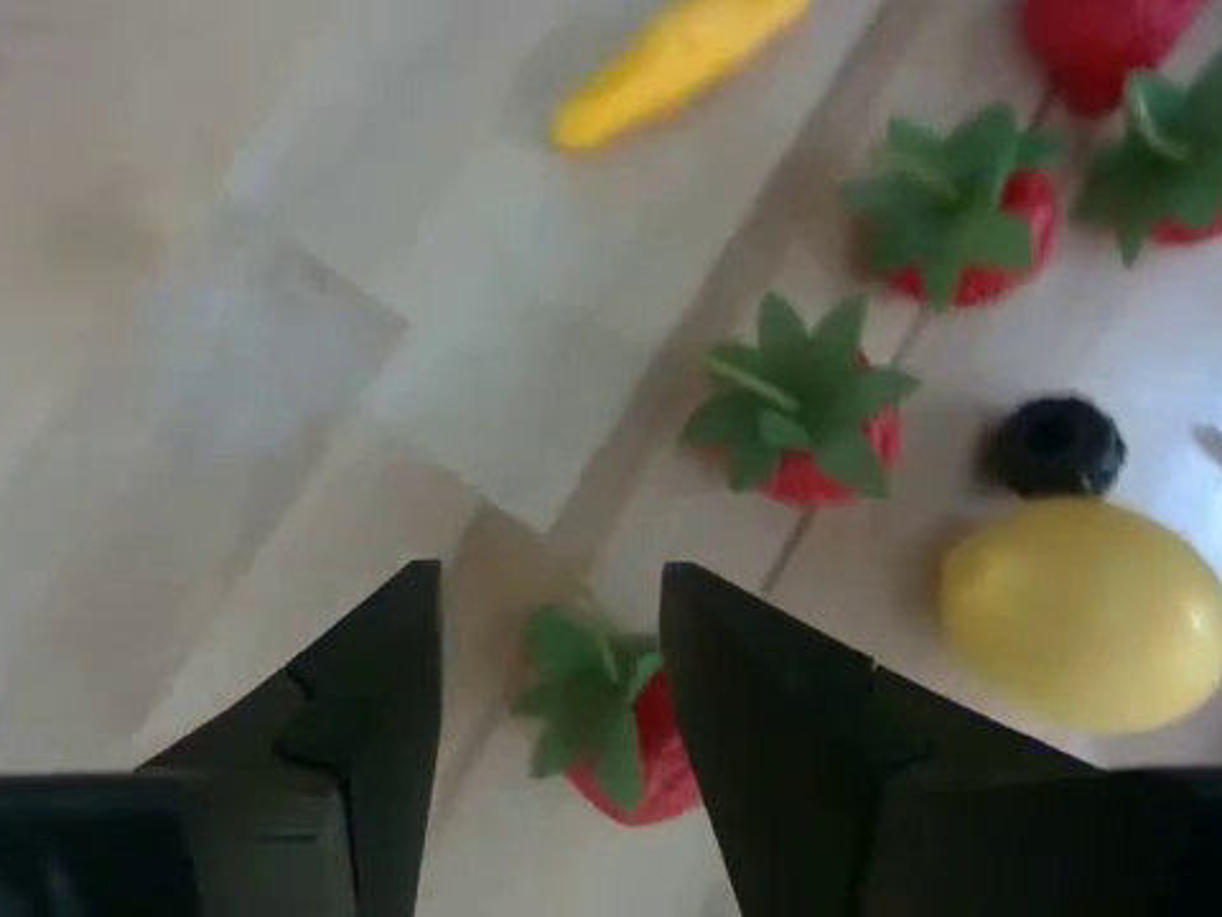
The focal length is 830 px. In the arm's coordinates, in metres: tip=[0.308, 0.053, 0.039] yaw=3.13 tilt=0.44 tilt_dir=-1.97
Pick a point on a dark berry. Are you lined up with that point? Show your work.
Dark berry: pixel (1055, 449)
Where the gripper would land: (504, 565)
Gap right in the image: about 0.112 m
Gap up in the image: about 0.022 m
Image right, in the arm's axes = (cos(yaw), sin(yaw)) = (cos(3.13), sin(3.13)) = (-1.000, 0.012)
Image up, in the arm's axes = (-sin(yaw), cos(yaw)) = (-0.012, -1.000)
Move = gap right * image right + gap up * image up = 0.112 * (-1.000, 0.012) + 0.022 * (-0.012, -1.000) = (-0.112, -0.021) m
New position = tip + move = (0.308, 0.053) + (-0.112, -0.021) = (0.196, 0.032) m
Length of the move = sqrt((-0.112)^2 + (-0.021)^2) = 0.114 m
Lined up (within 0.02 m)? 0.114 >= 0.02, so no
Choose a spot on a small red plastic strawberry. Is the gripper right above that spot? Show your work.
Small red plastic strawberry: pixel (795, 416)
Where the gripper would land: (504, 565)
Gap right in the image: about 0.048 m
Gap up in the image: about 0.027 m
Image right, in the arm's axes = (cos(yaw), sin(yaw)) = (cos(3.13), sin(3.13)) = (-1.000, 0.012)
Image up, in the arm's axes = (-sin(yaw), cos(yaw)) = (-0.012, -1.000)
Move = gap right * image right + gap up * image up = 0.048 * (-1.000, 0.012) + 0.027 * (-0.012, -1.000) = (-0.048, -0.026) m
New position = tip + move = (0.308, 0.053) + (-0.048, -0.026) = (0.260, 0.027) m
Length of the move = sqrt((-0.048)^2 + (-0.026)^2) = 0.055 m
Lined up (within 0.02 m)? 0.055 >= 0.02, so no
